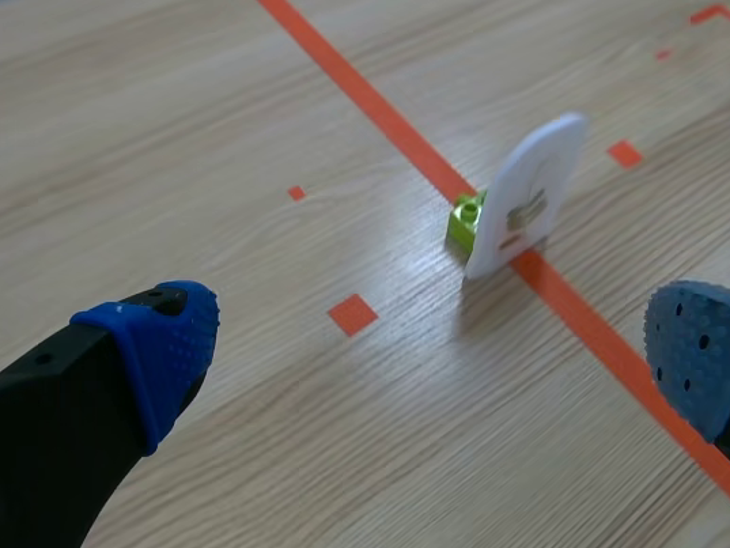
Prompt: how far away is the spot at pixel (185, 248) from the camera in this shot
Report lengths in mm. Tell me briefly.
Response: In camera coordinates, the spot at pixel (185, 248) has a depth of 311 mm.

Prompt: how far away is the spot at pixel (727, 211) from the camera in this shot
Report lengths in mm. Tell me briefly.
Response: In camera coordinates, the spot at pixel (727, 211) has a depth of 324 mm.

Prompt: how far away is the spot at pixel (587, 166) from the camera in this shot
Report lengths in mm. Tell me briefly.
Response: In camera coordinates, the spot at pixel (587, 166) has a depth of 343 mm.

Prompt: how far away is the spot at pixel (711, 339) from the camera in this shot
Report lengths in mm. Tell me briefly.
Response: In camera coordinates, the spot at pixel (711, 339) has a depth of 89 mm.

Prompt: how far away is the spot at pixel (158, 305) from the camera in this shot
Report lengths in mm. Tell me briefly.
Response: In camera coordinates, the spot at pixel (158, 305) has a depth of 96 mm.

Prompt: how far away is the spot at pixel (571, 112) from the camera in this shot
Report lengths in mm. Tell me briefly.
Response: In camera coordinates, the spot at pixel (571, 112) has a depth of 371 mm.

